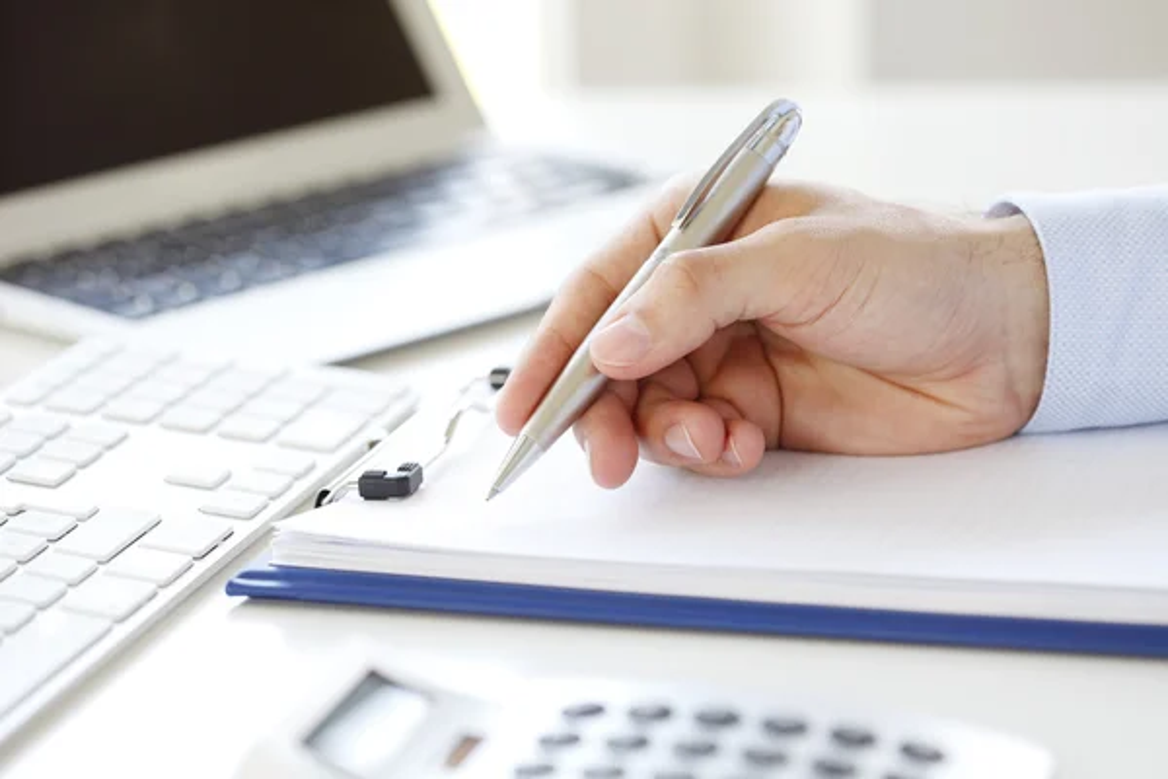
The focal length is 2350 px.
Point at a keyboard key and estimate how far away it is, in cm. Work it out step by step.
Position in the image: (108, 534)
Endpoints: (59, 550), (156, 515)
Size in pixels = √((156 − 59)² + (550 − 515)²) = 103 px
True size ≈ 2.6 cm
Depth = focal length × true size / size in pixels = 2350 × 2.6 / 103 = 59.3 cm
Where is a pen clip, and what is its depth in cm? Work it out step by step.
Position in the image: (727, 158)
Endpoints: (674, 226), (781, 100)
Size in pixels = √((781 − 674)² + (226 − 100)²) = 165 px
True size ≈ 4.6 cm
Depth = focal length × true size / size in pixels = 2350 × 4.6 / 165 = 65.5 cm
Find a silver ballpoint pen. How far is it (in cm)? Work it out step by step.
Position in the image: (686, 232)
Endpoints: (487, 497), (791, 104)
Size in pixels = √((791 − 487)² + (497 − 104)²) = 497 px
True size ≈ 13.6 cm
Depth = focal length × true size / size in pixels = 2350 × 13.6 / 497 = 64.3 cm
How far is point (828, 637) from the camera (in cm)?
54.1
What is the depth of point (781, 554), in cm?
55.1
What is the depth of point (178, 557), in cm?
59.0
